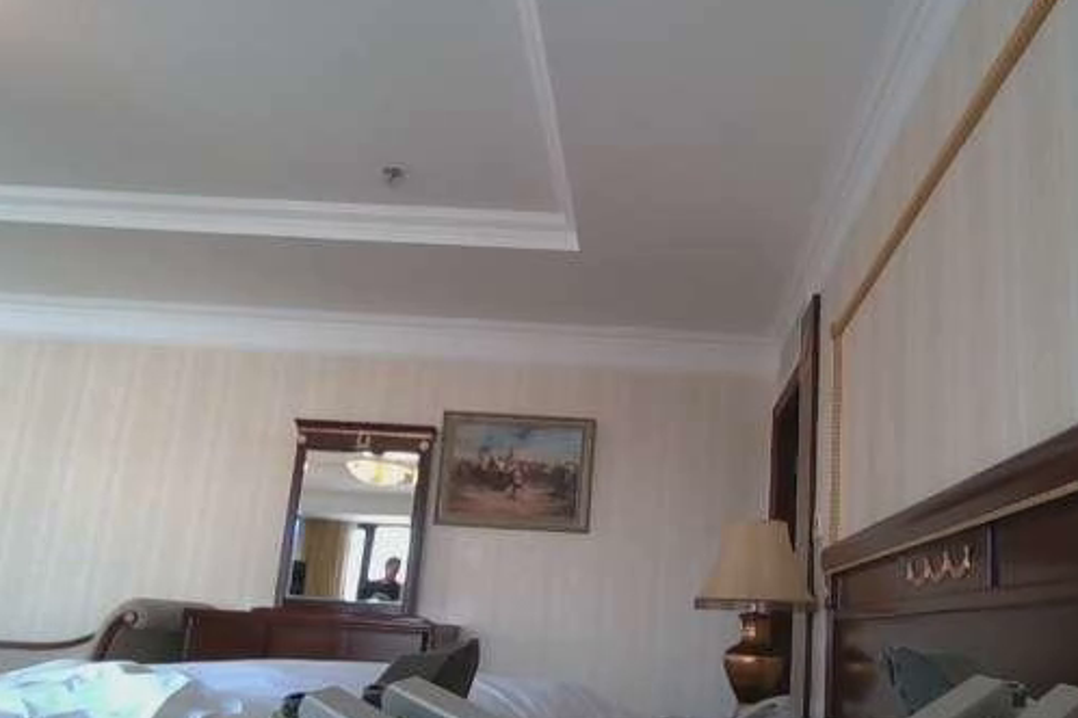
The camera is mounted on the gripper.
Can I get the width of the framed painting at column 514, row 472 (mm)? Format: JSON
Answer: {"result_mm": 776}
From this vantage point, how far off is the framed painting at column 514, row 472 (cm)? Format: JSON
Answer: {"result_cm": 439.9}
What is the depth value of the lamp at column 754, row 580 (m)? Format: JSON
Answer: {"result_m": 2.904}
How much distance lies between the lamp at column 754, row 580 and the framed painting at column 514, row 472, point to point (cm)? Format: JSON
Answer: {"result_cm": 185.7}
